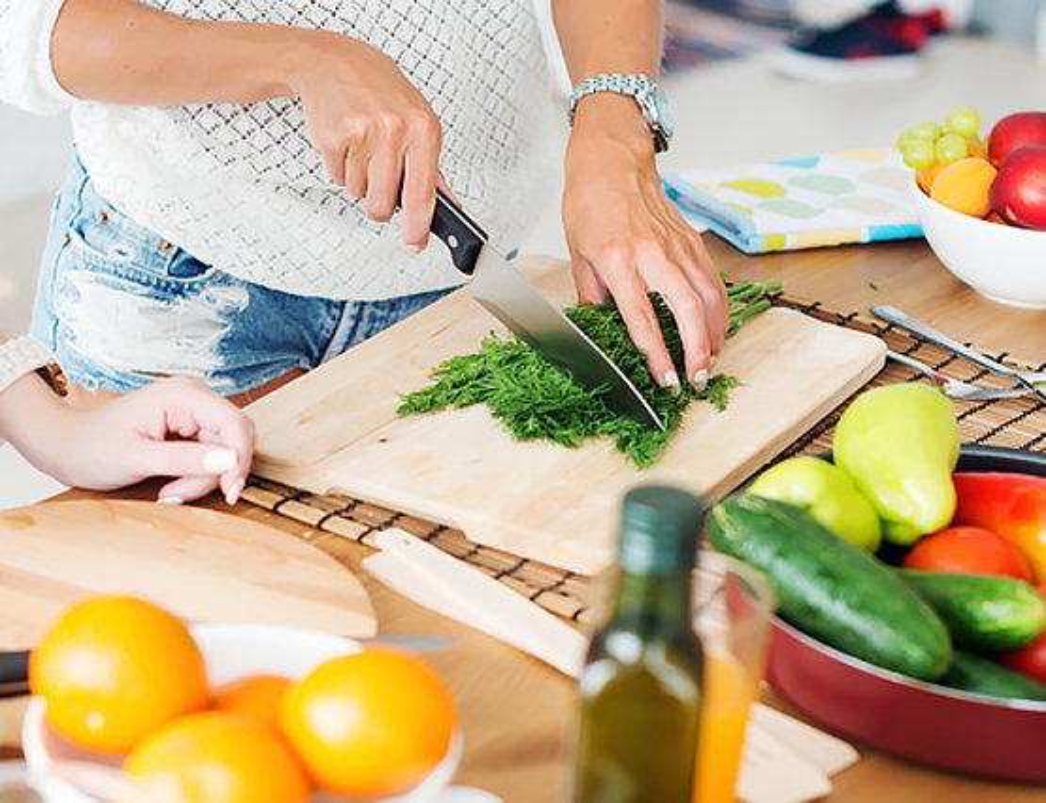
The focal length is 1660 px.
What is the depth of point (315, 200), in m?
1.392
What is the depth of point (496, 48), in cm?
142.7
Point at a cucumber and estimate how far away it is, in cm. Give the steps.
Pixel: (833, 587)
Edges: (715, 506), (947, 668)
Size in pixels = sqrt((947 - 715)^2 + (668 - 506)^2) = 283 px
Real size ≈ 14.4 cm
Depth = focal length * real size / size in pixels = 1660 * 14.4 / 283 = 84.5 cm
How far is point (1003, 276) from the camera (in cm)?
133.8
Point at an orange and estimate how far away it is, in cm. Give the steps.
Pixel: (115, 671)
Edges: (31, 685), (202, 660)
Size in pixels = sqrt((202 - 31)^2 + (685 - 660)^2) = 173 px
Real size ≈ 7.7 cm
Depth = focal length * real size / size in pixels = 1660 * 7.7 / 173 = 73.9 cm
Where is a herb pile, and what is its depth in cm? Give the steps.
Pixel: (572, 404)
Edges: (398, 411), (768, 306)
Size in pixels = sqrt((768 - 398)^2 + (411 - 306)^2) = 385 px
Real size ≈ 27.2 cm
Depth = focal length * real size / size in pixels = 1660 * 27.2 / 385 = 117.3 cm
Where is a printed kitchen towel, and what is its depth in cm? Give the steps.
Pixel: (801, 200)
Edges: (675, 204), (911, 198)
Size in pixels = sqrt((911 - 675)^2 + (204 - 198)^2) = 236 px
Real size ≈ 22.0 cm
Depth = focal length * real size / size in pixels = 1660 * 22.0 / 236 = 154.7 cm
